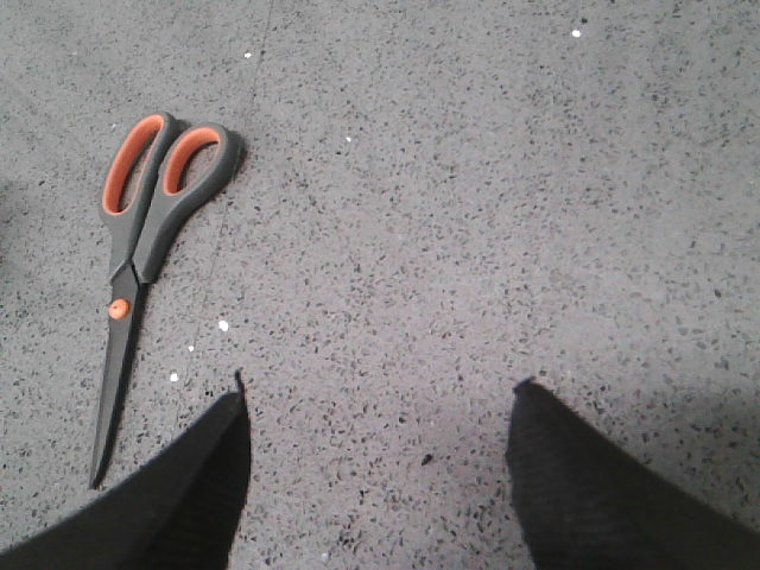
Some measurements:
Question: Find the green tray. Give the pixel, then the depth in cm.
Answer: I don't see a green tray.

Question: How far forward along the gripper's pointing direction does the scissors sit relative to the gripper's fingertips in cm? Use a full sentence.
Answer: To be level with the scissors, the gripper must still advance 18.5 cm.

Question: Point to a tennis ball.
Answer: I can't answer that: there isn't a tennis ball in the photo.

